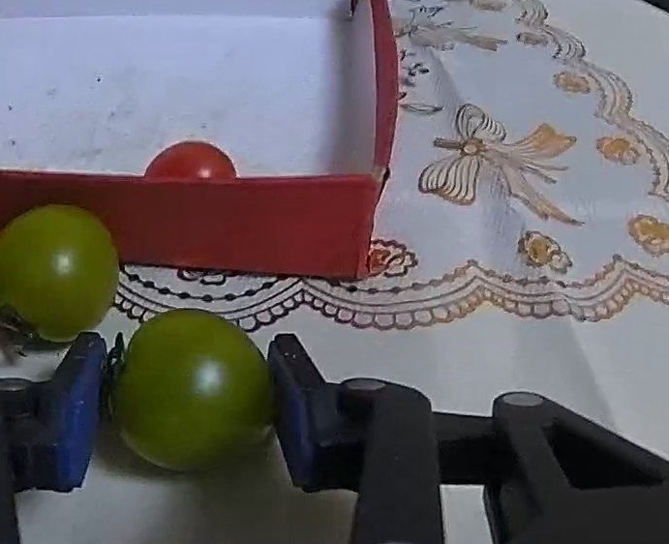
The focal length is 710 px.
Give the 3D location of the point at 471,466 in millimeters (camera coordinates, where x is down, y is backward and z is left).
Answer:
(27, -98, -20)

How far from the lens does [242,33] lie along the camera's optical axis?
0.318 meters

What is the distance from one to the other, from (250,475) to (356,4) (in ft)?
0.805

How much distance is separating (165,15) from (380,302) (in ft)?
0.678

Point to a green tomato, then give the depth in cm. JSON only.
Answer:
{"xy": [193, 390], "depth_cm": 12.2}

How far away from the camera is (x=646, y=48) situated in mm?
353

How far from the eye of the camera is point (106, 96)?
0.889 feet

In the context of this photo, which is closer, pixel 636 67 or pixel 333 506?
pixel 333 506

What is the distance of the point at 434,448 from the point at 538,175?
186mm

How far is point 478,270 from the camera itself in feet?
0.692

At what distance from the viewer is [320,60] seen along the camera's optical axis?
301 mm

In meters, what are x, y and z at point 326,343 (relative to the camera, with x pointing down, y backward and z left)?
(0.018, -0.186, 0.002)

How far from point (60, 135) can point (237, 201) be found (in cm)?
10.6

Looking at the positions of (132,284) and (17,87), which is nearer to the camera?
(132,284)

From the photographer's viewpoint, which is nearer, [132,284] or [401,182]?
[132,284]

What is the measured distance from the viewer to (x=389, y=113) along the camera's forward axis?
0.212m

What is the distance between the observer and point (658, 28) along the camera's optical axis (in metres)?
0.383

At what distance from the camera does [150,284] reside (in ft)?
0.646
